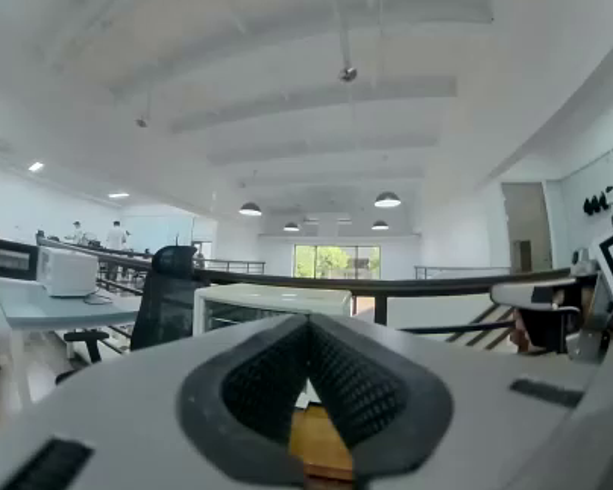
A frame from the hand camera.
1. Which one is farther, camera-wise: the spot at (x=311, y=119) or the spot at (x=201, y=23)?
the spot at (x=311, y=119)
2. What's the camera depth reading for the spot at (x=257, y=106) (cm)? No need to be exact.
340 centimeters
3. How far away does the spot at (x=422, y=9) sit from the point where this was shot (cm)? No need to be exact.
145 centimeters
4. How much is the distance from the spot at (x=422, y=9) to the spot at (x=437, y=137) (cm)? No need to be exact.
294 centimeters
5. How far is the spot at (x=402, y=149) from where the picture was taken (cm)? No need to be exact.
425 centimeters
